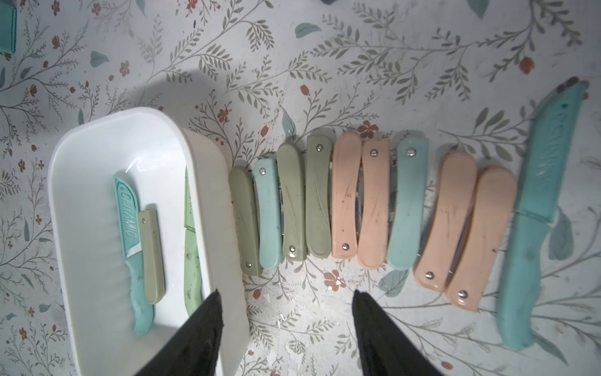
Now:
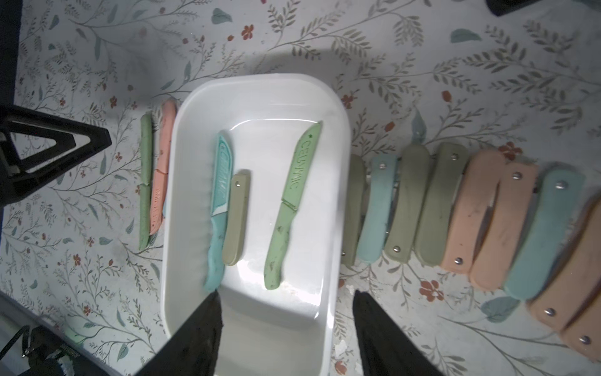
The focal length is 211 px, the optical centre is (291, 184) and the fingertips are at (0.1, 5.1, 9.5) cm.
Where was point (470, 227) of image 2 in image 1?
[346, 211]
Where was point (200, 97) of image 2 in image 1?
[66, 149]
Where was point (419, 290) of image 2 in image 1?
[324, 283]
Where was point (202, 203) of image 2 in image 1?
[112, 248]
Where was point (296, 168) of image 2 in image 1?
[190, 192]
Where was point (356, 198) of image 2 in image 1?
[247, 209]
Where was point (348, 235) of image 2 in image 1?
[249, 246]
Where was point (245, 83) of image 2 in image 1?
[102, 125]
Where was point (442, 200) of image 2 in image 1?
[317, 192]
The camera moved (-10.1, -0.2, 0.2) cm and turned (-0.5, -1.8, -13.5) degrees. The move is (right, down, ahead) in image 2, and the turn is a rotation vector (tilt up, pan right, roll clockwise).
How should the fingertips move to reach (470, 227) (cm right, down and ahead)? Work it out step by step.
Match in image 1: (346, 211)
Lens distortion: small
Corrected for the turn = (346, 211) rotated by (0.5, 1.8, 13.5) degrees = (345, 222)
Disparity in x = 345 - 470 = -125 px
Pixels from centre = 345 - 291 = 54 px
Depth = (focal length * move right - pixels from centre * move ahead) / disparity = (211 * (-10.1) - 54 * 0.2) / (-125) = (-2131.1 - 10.8) / (-125) = -2141.9 / (-125) = 17.1 cm
Right of the camera: about 14.6 cm
Down from the camera: about 3.2 cm
Offset = (right, down, depth) - fingertips = (14.6, 3.2, 17.1) - (0.1, 5.1, 9.5) = (14.5, -1.9, 7.6) cm
If I closed now, would that point be between the fingertips? no
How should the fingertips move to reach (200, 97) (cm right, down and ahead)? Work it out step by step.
Match in image 1: (66, 149)
Lens distortion: small
Corrected for the turn = (66, 149) rotated by (0.5, 1.8, 13.5) degrees = (93, 99)
Disparity in x = 93 - 200 = -107 px
Pixels from centre = 93 - 291 = -198 px
Depth = (focal length * move right - pixels from centre * move ahead) / disparity = (211 * (-10.1) - (-198) * 0.2) / (-107) = (-2131.1 - (-39.6)) / (-107) = -2091.5 / (-107) = 19.5 cm
Right of the camera: about -8.4 cm
Down from the camera: about -7.4 cm
Offset = (right, down, depth) - fingertips = (-8.4, -7.4, 19.5) - (0.1, 5.1, 9.5) = (-8.5, -12.5, 10.0) cm
If I closed now, would that point be between the fingertips? no
